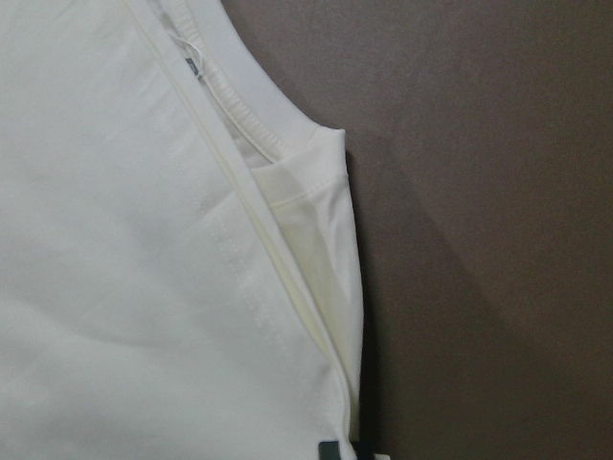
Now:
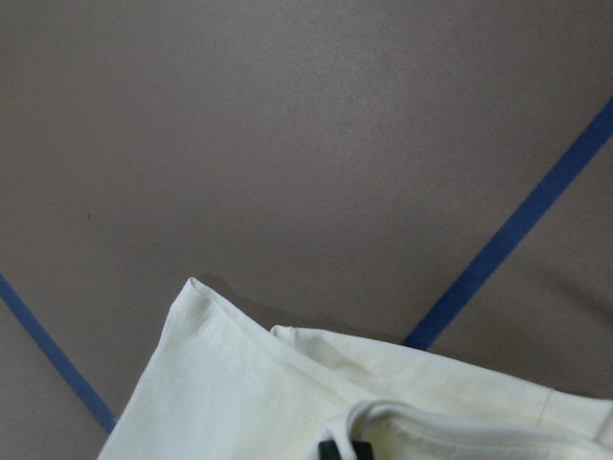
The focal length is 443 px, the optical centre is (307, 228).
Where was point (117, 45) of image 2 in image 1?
out of view
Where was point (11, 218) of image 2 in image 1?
out of view
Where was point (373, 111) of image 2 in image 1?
out of view
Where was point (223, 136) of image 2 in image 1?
out of view
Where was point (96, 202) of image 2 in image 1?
out of view
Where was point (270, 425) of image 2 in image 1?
[4, 14]
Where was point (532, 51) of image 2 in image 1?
out of view
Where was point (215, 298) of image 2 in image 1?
out of view
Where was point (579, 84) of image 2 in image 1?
out of view
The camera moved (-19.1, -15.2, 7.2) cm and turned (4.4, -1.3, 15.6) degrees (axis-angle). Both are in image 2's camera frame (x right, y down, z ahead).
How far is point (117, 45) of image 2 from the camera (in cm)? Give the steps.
Match in image 1: out of view, so can't triangulate
Depth by eye ≈ 27.6 cm
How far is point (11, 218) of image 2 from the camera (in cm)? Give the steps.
Match in image 1: out of view, so can't triangulate
Depth by eye ≈ 28.4 cm
